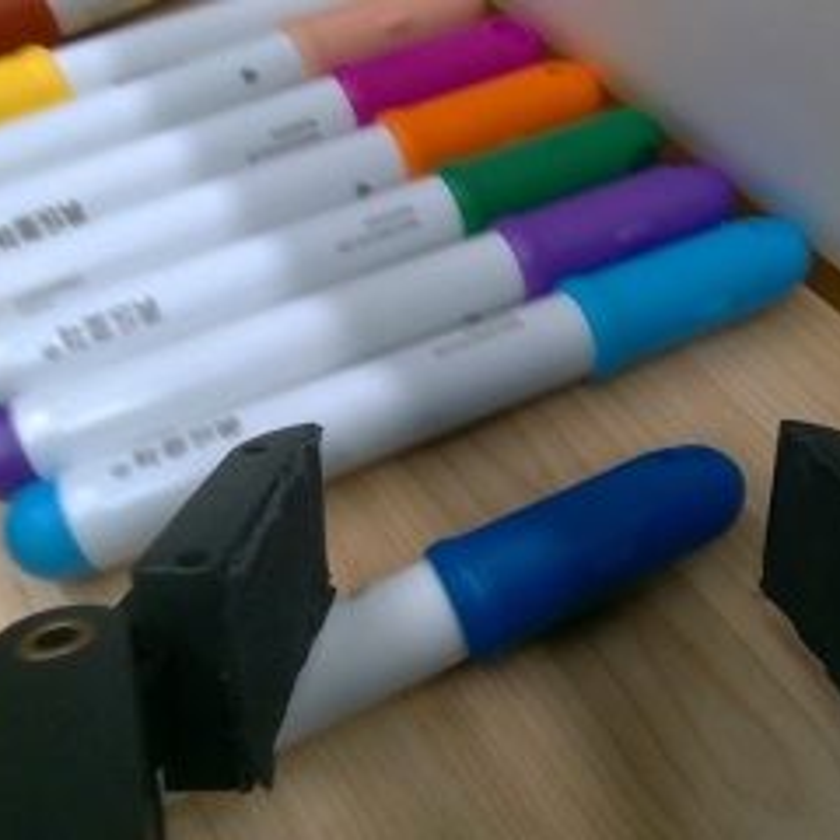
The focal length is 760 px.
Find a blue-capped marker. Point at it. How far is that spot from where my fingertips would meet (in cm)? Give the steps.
Where the fingertips would meet: at (541, 479), depth ≈ 11.2 cm
Blue-capped marker: at (505, 579), depth ≈ 10.1 cm
Ahead = object depth - fingertip depth = 10.1 - 11.2 = -1.1 cm
Right of the fingertips ≈ -0.6 cm
Down from the fingertips ≈ 1.2 cm
Total distance = √(ahead² + right² + down²) = √((-1.1)² + (-0.6)² + 1.2²) = 1.7 cm
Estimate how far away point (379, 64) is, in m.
0.153
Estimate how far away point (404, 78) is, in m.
0.152
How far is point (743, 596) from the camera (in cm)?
11.5
